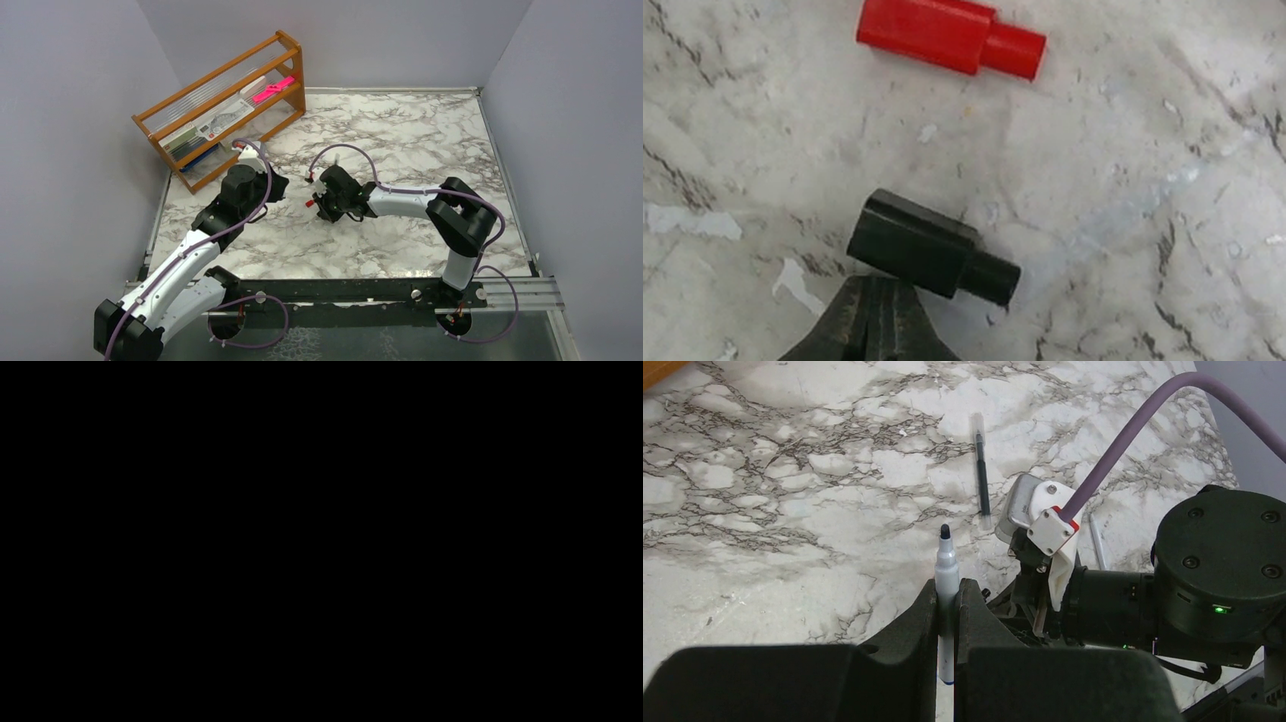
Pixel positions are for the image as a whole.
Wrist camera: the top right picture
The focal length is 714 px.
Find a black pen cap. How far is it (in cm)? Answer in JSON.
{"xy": [932, 248], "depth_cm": 13.9}
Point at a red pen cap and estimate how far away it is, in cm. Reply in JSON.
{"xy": [948, 29], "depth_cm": 12.8}
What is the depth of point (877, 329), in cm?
11.5
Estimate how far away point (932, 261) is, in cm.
13.9
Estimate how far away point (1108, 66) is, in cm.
13.5
